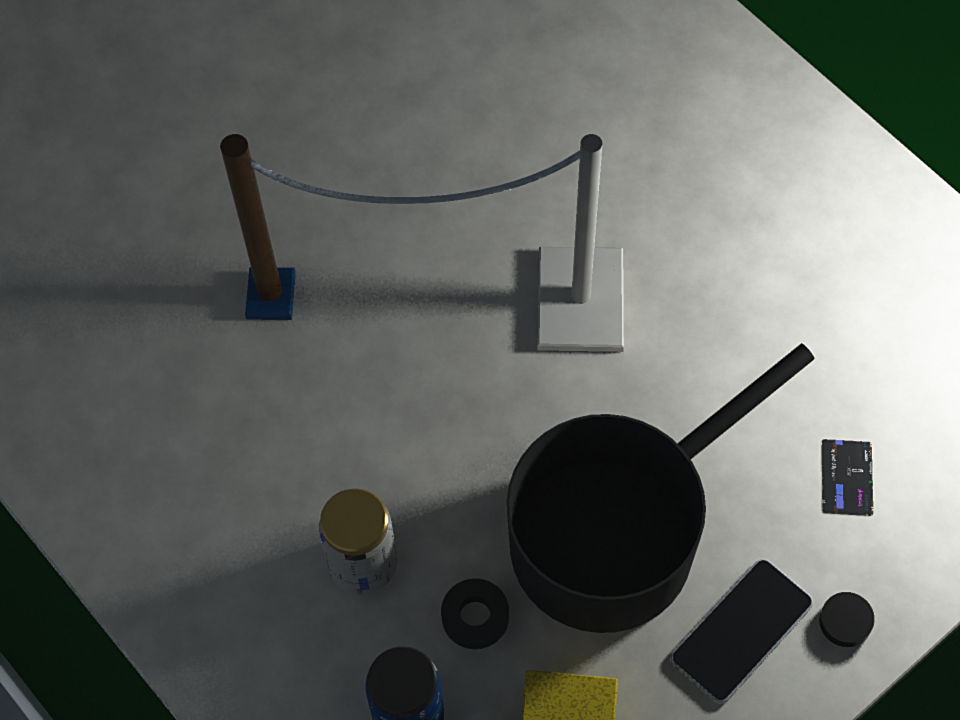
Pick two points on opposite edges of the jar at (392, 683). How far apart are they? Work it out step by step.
Real size ≈ 7.1 cm
Endpoints: (366, 683), (440, 683)
Apparent size = 440 - 366 = 74 px
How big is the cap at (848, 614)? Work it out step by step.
Real size ≈ 5.8 cm
Endpoints: (834, 643), (858, 595)
Apparent size = sqrt((858 - 834)^2 + (643 - 595)^2) = 54 px
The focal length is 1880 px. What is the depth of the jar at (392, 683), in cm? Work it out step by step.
Depth = focal length * real size / apparent size = 1880 * 7.1 / 74 = 180.4 cm
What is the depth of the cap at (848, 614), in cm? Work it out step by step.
Depth = focal length * real size / apparent size = 1880 * 5.8 / 54 = 201.9 cm
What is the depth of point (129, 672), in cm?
268.6
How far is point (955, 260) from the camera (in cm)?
212.8
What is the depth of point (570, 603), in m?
1.872
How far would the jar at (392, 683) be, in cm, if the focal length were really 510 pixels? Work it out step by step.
Depth = focal length * real size / apparent size = 510 * 7.1 / 74 = 48.9 cm
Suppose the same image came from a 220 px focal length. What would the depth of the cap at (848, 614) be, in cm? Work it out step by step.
Depth = focal length * real size / apparent size = 220 * 5.8 / 54 = 23.6 cm
